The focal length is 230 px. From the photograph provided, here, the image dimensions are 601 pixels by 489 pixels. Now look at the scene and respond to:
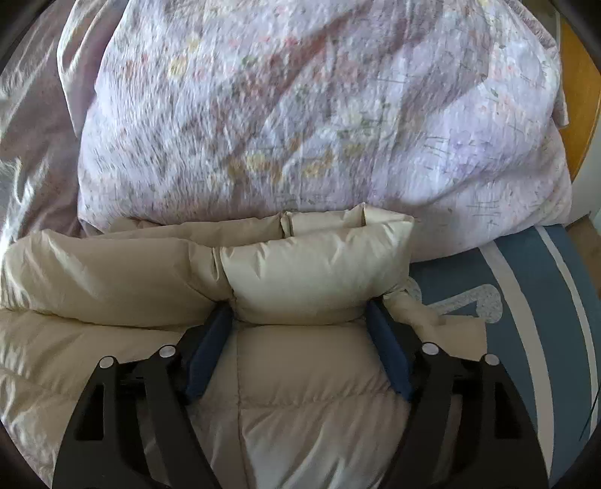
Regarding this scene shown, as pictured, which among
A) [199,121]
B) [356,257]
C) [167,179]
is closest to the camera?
[356,257]

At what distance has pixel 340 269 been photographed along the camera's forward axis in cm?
10.5

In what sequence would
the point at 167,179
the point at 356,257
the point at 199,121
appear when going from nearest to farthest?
the point at 356,257
the point at 199,121
the point at 167,179

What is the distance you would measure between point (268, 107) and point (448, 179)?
0.479 feet

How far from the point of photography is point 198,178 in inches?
6.59

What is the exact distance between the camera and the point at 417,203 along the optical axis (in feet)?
0.58

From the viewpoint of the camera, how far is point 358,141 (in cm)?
14.6

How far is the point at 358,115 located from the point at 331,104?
1.9 cm

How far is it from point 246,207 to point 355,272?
113mm

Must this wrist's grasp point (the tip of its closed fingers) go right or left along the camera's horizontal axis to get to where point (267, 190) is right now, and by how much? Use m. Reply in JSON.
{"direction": "left", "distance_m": 0.028}

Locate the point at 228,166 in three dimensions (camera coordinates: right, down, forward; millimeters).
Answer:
(-55, -56, 161)

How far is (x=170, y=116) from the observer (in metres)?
0.13

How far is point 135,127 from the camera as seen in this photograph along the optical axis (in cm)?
13.9

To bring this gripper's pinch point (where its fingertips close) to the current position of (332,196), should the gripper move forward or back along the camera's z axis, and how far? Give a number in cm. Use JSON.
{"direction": "forward", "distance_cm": 4.8}

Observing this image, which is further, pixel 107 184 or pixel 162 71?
pixel 107 184

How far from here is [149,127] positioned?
0.14 meters

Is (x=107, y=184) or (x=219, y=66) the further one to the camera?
(x=107, y=184)

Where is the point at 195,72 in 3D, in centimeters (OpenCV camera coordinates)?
(-7.0, -11.1, 11.0)

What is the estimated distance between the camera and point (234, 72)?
0.11 m

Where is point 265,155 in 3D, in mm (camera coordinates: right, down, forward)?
(-26, -61, 157)

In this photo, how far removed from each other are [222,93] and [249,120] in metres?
0.03

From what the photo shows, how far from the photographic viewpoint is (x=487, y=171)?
15.0 cm

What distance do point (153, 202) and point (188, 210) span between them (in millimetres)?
38

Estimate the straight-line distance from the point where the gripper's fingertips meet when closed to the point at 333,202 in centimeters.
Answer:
8.8

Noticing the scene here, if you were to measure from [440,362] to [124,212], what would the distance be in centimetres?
28.2

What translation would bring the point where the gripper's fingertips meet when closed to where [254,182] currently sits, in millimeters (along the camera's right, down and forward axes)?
(-37, -82, 42)

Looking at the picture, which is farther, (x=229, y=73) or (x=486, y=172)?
(x=486, y=172)
